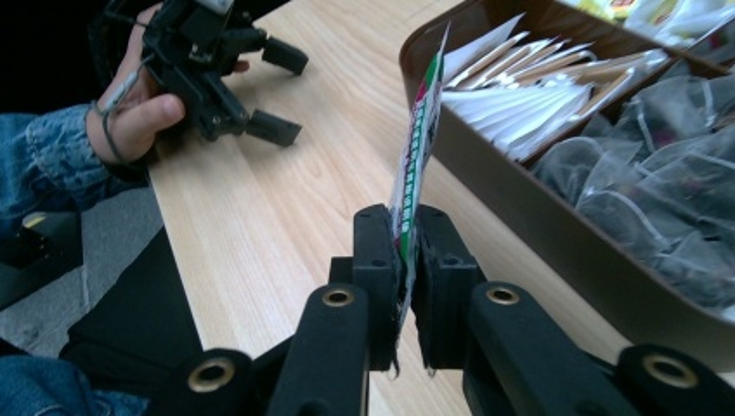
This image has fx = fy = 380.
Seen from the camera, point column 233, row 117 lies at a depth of twenty-eight centimetres.
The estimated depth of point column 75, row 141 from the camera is thirty centimetres.
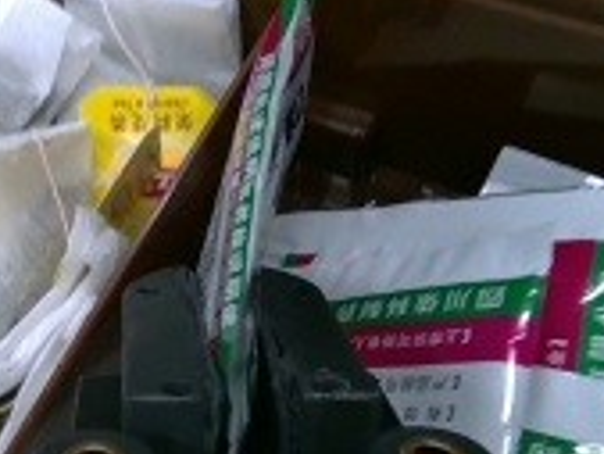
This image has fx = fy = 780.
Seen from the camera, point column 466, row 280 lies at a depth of thirteen centimetres.
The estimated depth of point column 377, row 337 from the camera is thirteen centimetres.
